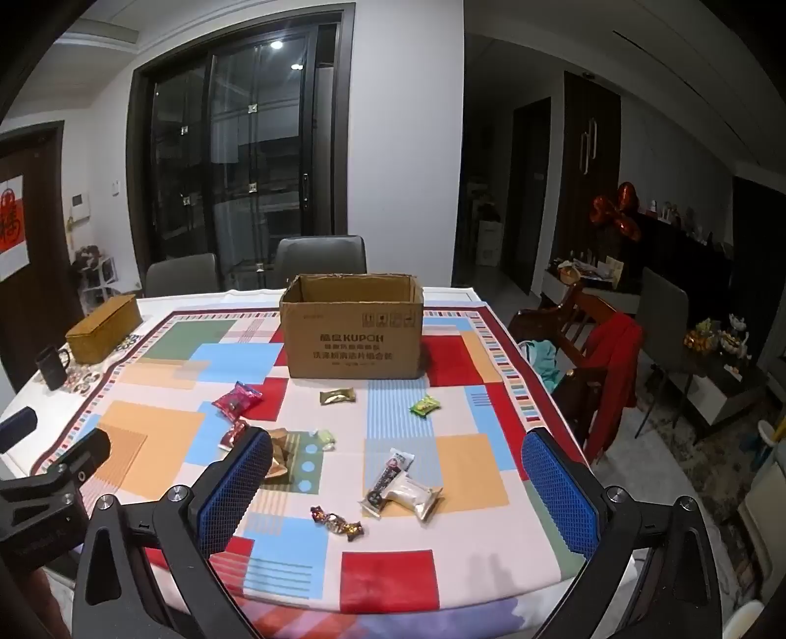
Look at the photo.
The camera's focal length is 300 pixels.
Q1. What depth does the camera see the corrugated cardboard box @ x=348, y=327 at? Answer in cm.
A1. 48.1 cm

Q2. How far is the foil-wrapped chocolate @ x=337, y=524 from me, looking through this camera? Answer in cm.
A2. 28.5 cm

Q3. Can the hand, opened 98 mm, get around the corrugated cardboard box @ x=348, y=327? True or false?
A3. false

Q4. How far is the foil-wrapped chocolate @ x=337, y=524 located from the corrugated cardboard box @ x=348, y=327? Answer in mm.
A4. 297 mm

